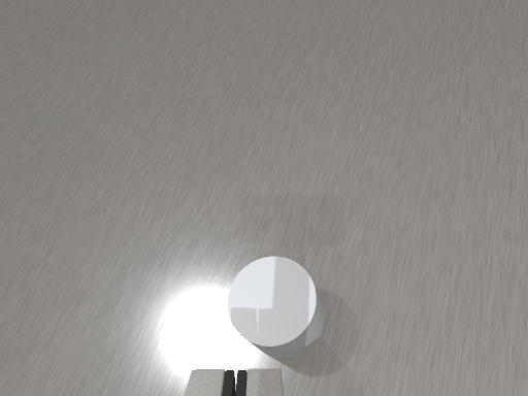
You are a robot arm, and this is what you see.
The up/down move of the end effector in its own frame that lines it up with the surface at (146, 25) is 8 centimeters up.
Along the gripper's pointing direction, the cylinder at (276, 307) lies ahead of the fingertips by 6 centimeters.
Measured sideways from the fingers, the position of the cylinder at (276, 307) is 1 centimeter right.
Horizontally, the surface at (146, 25) is offset from the gripper to the left.
Along the tool axis, the surface at (146, 25) sits beyond the tool tip by 31 centimeters.
The remaining forward travel before the fingers are even with the surface at (191, 265) is 12 centimeters.
Relative to the end effector, the surface at (191, 265) falls on the left.
